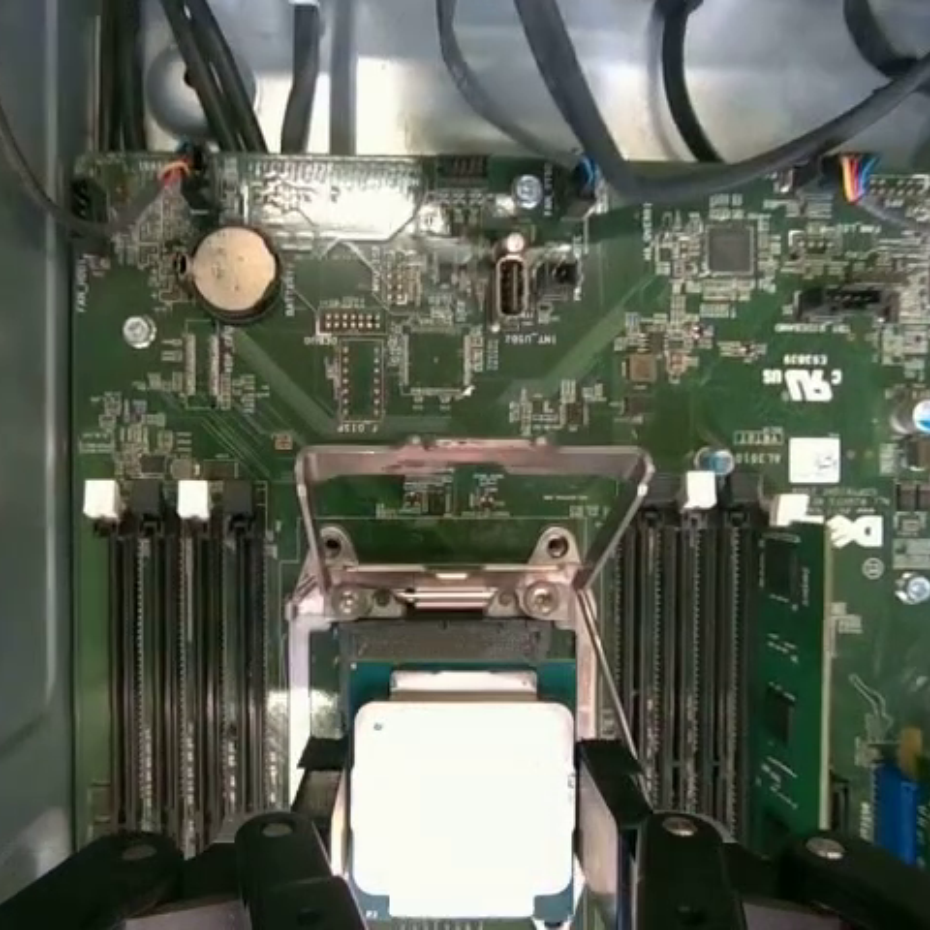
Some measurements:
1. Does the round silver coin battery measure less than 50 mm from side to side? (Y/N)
Y
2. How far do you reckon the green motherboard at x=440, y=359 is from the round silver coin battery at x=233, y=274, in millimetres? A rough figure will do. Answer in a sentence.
Measured in 3D, the distance from the green motherboard to the round silver coin battery is 54 mm.
